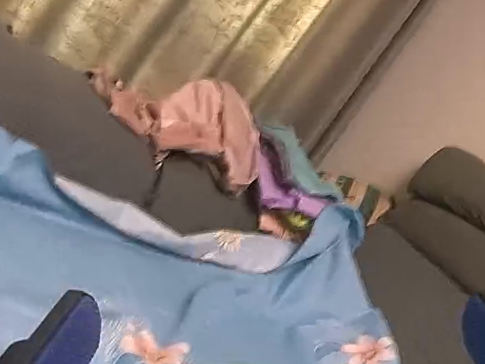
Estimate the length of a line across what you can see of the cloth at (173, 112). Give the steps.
Real span ≈ 36.4 cm
Edge pixels: (91, 77), (257, 149)
Span in the image = sqrt((257 - 91)^2 + (149 - 77)^2) = 181 px
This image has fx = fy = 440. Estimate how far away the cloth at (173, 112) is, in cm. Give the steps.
Distance = focal length * real span / span in the image = 440 * 36.4 / 181 = 88.5 cm
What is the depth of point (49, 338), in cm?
8.2
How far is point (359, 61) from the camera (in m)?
1.694
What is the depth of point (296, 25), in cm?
143.5
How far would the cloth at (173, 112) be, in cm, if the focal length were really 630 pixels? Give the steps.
Distance = focal length * real span / span in the image = 630 * 36.4 / 181 = 126.7 cm
